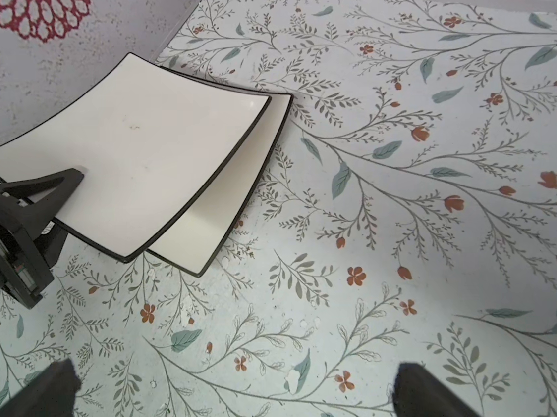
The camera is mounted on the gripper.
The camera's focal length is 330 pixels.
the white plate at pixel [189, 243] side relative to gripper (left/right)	Left.
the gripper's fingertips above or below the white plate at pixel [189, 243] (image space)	Below.
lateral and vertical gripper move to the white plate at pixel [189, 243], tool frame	Left: 4.8 cm / down: 11.8 cm.
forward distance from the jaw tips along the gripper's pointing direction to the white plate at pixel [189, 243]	23.5 cm.
